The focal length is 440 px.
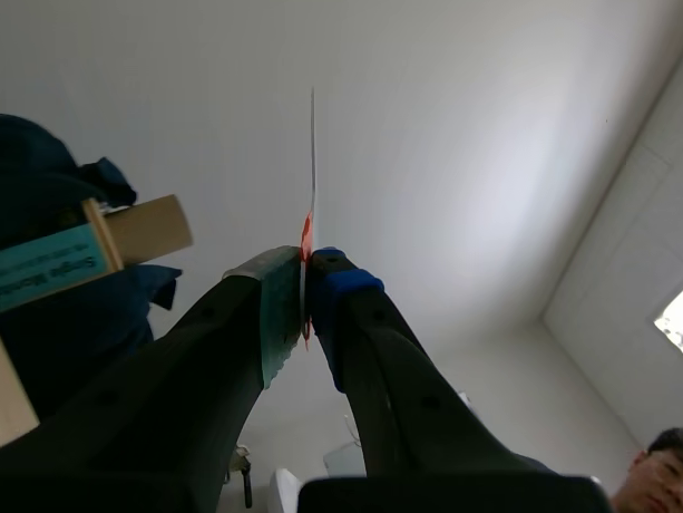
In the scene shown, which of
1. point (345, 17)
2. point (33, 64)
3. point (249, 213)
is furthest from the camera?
point (249, 213)

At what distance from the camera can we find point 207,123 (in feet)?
3.199

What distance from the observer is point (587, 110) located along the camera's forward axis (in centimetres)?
134.2

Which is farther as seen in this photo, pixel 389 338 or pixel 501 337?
pixel 501 337

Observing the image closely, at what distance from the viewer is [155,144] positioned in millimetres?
965

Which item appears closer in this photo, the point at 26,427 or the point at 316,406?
the point at 26,427

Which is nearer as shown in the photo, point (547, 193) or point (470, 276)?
point (547, 193)

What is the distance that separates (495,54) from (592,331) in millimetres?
1621

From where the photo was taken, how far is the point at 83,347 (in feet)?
1.684

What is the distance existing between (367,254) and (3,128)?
112.0 centimetres

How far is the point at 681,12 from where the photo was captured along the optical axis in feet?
3.854

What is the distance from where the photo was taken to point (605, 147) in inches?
59.52

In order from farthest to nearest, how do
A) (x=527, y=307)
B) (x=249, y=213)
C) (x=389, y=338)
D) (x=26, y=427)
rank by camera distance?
(x=527, y=307), (x=249, y=213), (x=26, y=427), (x=389, y=338)

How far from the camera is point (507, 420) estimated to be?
91.22 inches

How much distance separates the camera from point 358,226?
1.401m

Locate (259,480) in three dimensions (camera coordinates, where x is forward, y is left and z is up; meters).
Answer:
(2.365, 0.448, -1.212)

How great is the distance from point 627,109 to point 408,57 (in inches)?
33.97

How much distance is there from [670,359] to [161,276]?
6.524 feet

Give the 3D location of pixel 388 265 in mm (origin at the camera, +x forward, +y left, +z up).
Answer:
(1616, -173, -35)

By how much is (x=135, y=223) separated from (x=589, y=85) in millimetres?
1309

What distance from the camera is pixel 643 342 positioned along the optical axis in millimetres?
1845

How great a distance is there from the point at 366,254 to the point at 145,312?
3.323 feet

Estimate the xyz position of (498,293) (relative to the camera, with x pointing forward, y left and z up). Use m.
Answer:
(2.095, -0.759, -0.180)
